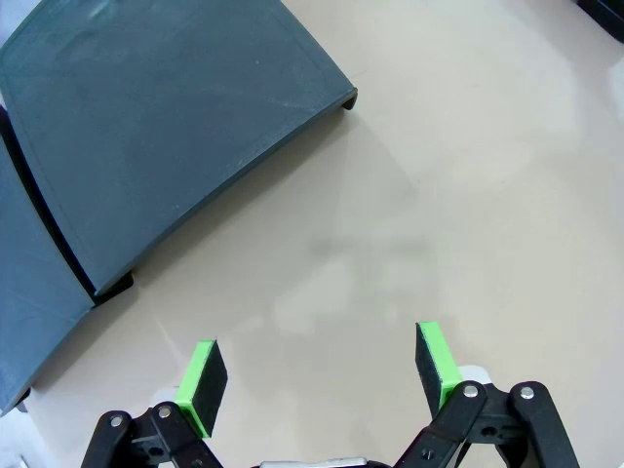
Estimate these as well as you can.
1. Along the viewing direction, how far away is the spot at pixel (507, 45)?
23.9 cm
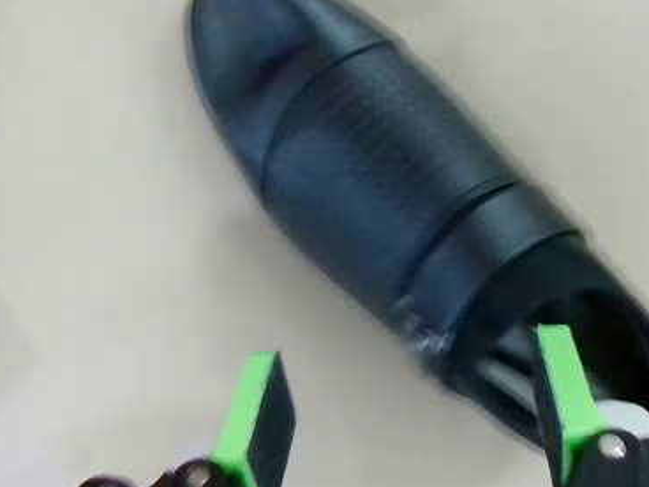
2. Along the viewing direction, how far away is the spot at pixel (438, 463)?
31.7 cm
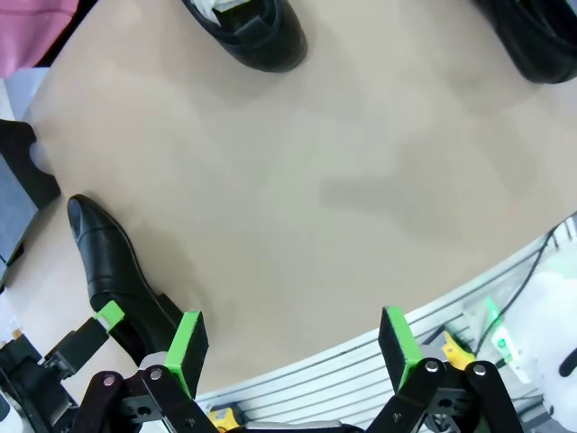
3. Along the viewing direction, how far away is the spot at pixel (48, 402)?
20.6 cm
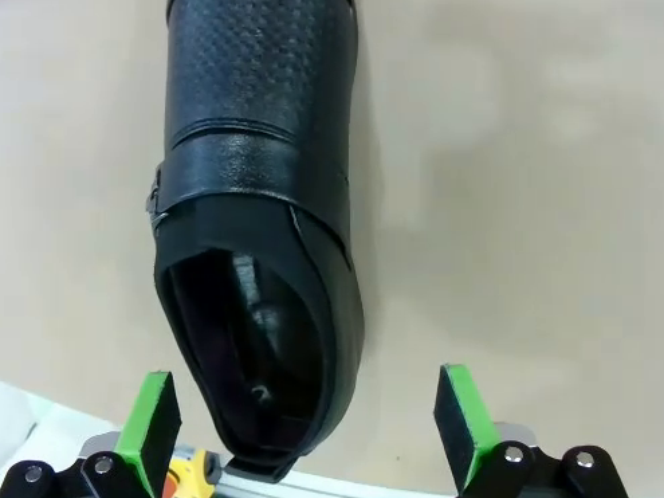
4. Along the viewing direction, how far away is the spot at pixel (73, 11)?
23.3 cm
